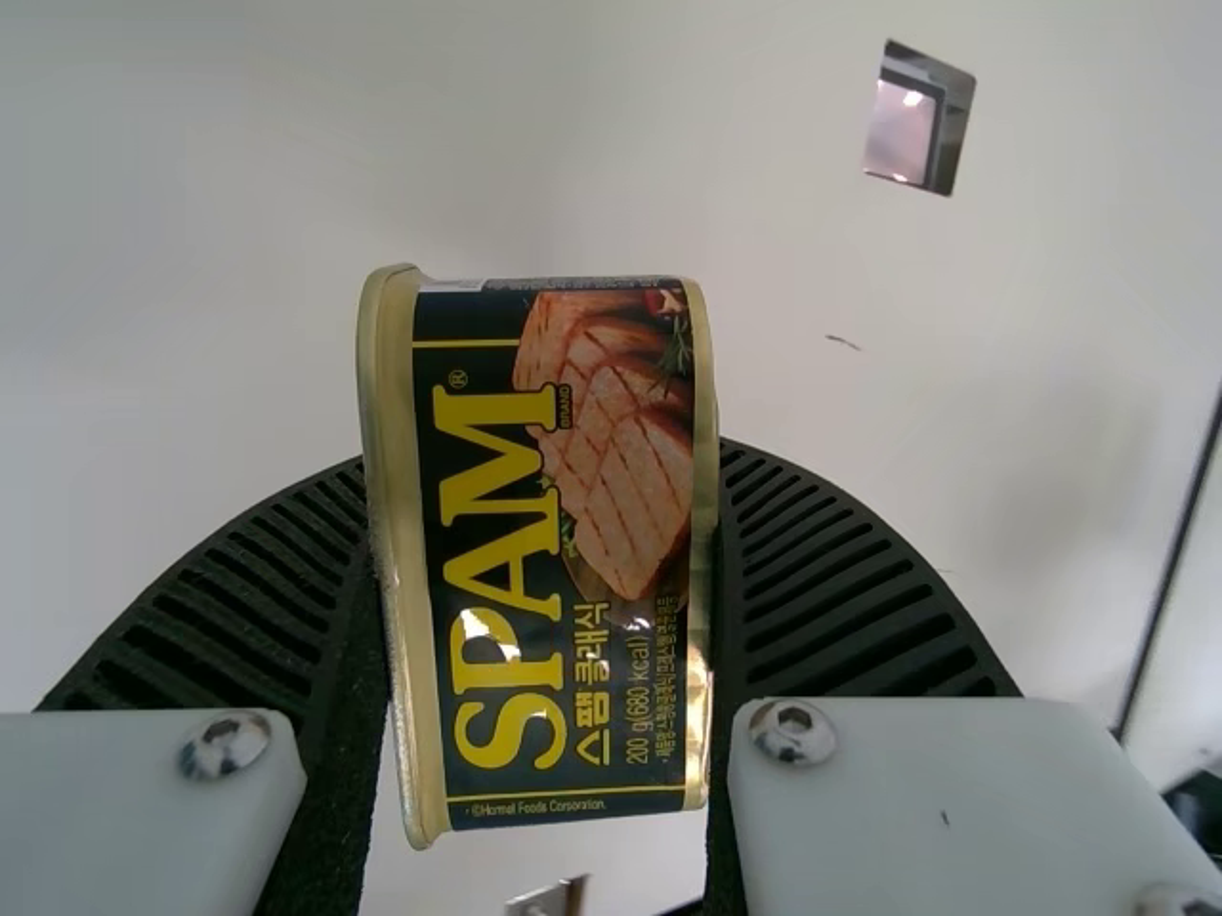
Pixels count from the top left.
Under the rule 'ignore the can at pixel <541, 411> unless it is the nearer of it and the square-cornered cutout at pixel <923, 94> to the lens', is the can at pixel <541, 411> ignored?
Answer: no
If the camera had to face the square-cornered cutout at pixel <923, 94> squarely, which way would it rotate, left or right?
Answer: right
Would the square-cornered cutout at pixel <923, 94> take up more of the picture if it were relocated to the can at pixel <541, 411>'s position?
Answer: yes
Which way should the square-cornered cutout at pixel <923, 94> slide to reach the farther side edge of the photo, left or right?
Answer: left
